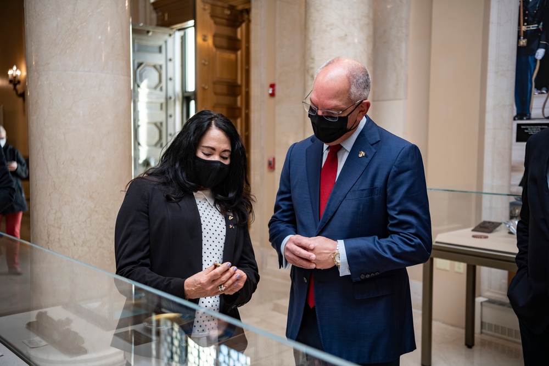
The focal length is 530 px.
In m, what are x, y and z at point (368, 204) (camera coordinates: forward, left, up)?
(2.08, -0.37, -0.09)

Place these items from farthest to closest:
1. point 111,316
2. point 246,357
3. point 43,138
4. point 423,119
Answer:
1. point 423,119
2. point 43,138
3. point 111,316
4. point 246,357

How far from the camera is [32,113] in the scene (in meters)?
3.54

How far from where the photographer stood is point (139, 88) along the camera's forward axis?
8.03 m

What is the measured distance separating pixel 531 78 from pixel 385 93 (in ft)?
4.72

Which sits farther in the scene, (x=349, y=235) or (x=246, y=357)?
(x=349, y=235)

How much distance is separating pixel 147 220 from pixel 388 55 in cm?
385

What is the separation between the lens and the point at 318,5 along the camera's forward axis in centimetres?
475

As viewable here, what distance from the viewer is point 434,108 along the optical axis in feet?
16.2

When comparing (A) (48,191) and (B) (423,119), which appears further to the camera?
(B) (423,119)

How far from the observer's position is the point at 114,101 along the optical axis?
11.9 feet

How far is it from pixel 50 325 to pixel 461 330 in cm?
388

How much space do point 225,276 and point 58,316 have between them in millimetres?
636

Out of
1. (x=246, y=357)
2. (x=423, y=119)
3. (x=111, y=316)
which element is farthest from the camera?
(x=423, y=119)

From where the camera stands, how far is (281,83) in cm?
624

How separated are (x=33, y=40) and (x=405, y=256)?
2.83 meters

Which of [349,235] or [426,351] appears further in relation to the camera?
[426,351]

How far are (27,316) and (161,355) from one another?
1.07 m

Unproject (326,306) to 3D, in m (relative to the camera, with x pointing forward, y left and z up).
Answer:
(2.12, -0.21, -0.50)

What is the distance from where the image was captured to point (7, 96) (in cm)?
878

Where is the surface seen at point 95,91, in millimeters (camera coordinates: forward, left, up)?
(3523, 1203, 611)

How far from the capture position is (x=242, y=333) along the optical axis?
1.30 meters

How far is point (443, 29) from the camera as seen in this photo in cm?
483
